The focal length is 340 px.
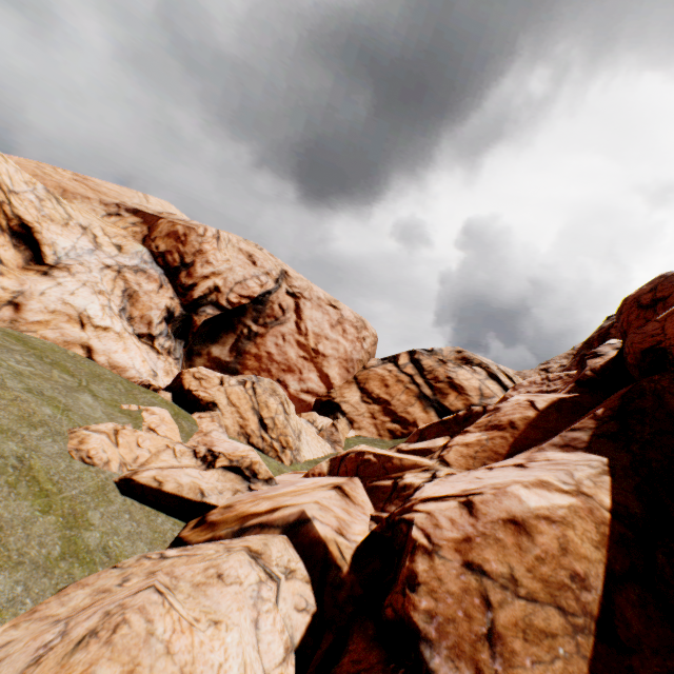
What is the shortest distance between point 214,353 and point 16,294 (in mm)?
15155

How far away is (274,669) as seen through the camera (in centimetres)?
535

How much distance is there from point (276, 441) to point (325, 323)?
1996cm

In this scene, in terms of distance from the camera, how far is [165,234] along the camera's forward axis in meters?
30.0

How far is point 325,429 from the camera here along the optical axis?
28734 millimetres

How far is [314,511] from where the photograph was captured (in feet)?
31.2

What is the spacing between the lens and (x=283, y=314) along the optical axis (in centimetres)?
3619

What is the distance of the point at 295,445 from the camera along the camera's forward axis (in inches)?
836

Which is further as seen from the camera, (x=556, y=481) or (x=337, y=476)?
(x=337, y=476)

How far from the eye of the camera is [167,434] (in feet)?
49.1

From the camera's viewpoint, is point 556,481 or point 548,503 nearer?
point 548,503

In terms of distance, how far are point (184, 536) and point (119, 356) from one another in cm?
1659

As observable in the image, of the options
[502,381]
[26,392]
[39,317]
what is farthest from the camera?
[502,381]

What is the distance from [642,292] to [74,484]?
23.0m

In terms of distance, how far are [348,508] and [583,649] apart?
654 cm

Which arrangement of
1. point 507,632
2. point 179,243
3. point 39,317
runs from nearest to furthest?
1. point 507,632
2. point 39,317
3. point 179,243

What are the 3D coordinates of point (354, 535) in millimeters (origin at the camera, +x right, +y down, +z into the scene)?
(487, 5568, 9453)

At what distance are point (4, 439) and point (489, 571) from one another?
12.7 metres

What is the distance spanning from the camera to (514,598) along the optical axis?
568cm

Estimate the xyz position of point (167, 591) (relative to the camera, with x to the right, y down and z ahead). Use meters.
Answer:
(-2.74, 4.12, 5.46)

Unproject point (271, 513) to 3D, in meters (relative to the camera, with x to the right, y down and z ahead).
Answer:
(-1.92, 5.14, 9.81)

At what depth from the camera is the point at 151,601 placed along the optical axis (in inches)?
191

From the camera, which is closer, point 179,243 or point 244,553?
point 244,553
